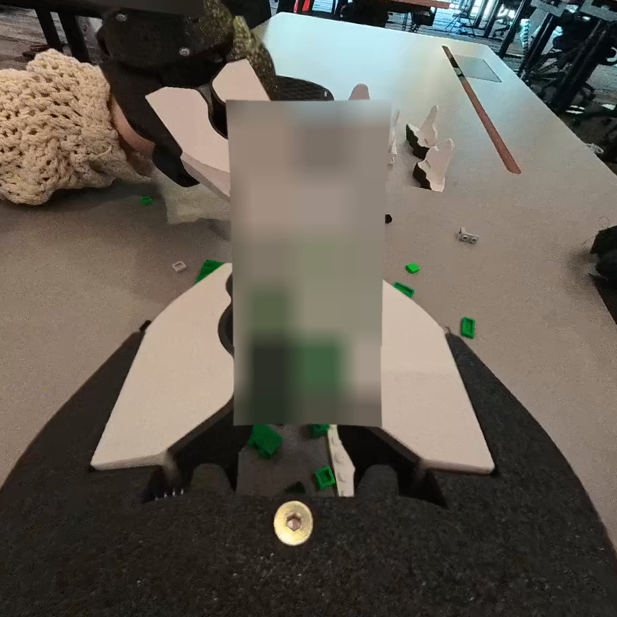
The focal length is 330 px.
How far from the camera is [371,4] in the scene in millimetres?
2018

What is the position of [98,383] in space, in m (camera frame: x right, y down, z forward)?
(-0.048, 0.017, 0.075)

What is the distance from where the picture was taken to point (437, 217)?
0.32 meters

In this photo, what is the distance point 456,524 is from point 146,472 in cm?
5.2

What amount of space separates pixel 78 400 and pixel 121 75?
18.4cm

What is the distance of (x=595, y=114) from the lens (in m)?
2.83

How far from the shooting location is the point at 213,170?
0.17 meters

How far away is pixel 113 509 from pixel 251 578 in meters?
0.03

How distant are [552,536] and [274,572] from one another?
44mm

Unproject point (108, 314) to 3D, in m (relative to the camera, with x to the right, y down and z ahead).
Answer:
(-0.127, 0.003, 0.203)

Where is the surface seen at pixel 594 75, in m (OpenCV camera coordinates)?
(3.452, -2.839, 4.009)

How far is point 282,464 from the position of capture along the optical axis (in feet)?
0.54

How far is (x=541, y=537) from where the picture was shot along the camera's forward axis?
0.179 ft

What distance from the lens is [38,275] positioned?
0.22 metres

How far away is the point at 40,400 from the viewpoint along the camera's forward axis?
0.17 metres

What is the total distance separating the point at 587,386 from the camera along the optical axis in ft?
0.71
